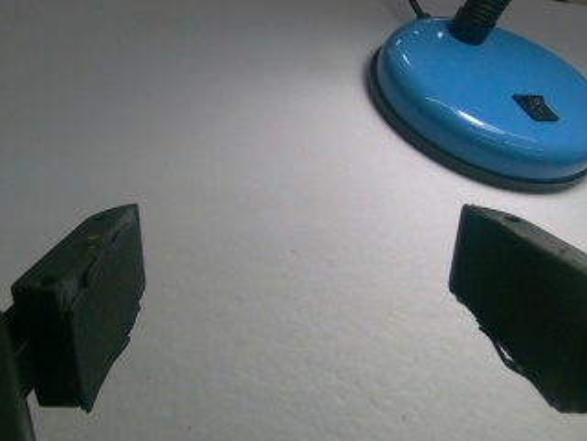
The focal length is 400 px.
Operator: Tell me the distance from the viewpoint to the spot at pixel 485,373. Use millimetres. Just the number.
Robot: 149
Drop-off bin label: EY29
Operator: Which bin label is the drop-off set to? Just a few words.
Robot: Bin EY29
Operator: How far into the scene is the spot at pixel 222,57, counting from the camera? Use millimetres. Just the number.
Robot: 236
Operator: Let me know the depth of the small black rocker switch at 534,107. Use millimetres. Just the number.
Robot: 225
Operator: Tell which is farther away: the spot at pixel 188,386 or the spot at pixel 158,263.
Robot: spot at pixel 158,263
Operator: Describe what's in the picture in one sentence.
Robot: Two dark gripper fingers reach over a pale surface, with the round blue base of what looks like a desk lamp at the upper right.
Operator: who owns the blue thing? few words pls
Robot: Can't tell from a photo.
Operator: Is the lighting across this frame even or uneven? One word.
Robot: Uneven
